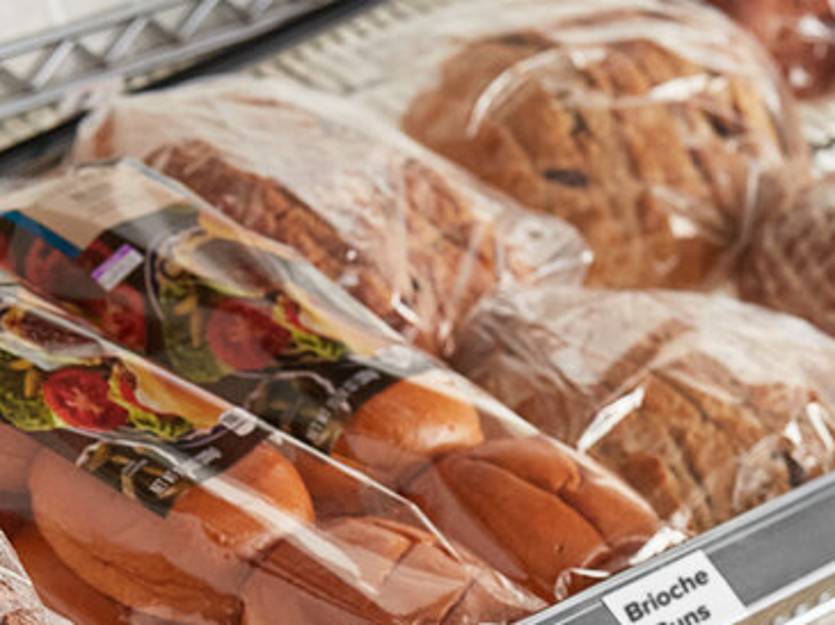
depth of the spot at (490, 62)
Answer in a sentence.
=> The distance from the camera to the spot at (490, 62) is 1.45 metres.
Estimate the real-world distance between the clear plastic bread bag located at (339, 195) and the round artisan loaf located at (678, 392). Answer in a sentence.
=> The vector from the clear plastic bread bag located at (339, 195) to the round artisan loaf located at (678, 392) has a length of 0.19 metres.
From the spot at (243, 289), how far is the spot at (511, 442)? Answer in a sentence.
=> The distance from the spot at (243, 289) to the spot at (511, 442) is 0.14 metres.
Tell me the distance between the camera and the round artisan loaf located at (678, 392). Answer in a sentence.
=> The round artisan loaf located at (678, 392) sits 1.26 metres from the camera.
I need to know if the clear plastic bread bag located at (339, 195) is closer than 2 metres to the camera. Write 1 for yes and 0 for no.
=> 1
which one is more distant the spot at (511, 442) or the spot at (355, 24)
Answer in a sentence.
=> Comparing the spot at (355, 24) and the spot at (511, 442), the more distant object is the spot at (355, 24).
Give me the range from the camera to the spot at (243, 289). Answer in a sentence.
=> In this image, the depth of the spot at (243, 289) is roughly 1.21 metres.
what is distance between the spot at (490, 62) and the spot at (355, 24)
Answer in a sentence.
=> A straight line from the spot at (490, 62) to the spot at (355, 24) would be 0.18 metres long.
